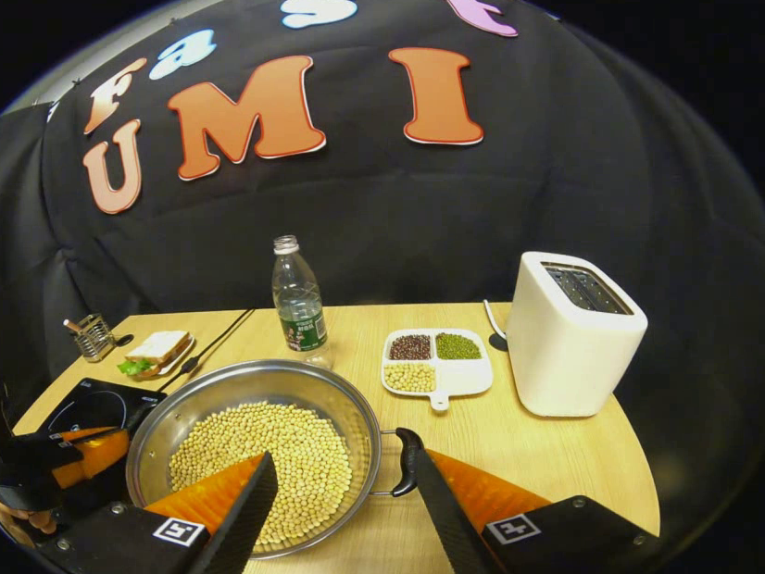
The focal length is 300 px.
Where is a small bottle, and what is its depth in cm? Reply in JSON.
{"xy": [295, 286], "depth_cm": 35.3}
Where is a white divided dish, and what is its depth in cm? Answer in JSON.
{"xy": [460, 374], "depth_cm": 36.7}
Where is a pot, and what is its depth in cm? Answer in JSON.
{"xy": [275, 380], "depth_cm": 34.6}
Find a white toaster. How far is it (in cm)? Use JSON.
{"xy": [576, 328], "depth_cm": 21.4}
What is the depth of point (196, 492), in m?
0.094
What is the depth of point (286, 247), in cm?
33.4
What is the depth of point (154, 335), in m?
0.522
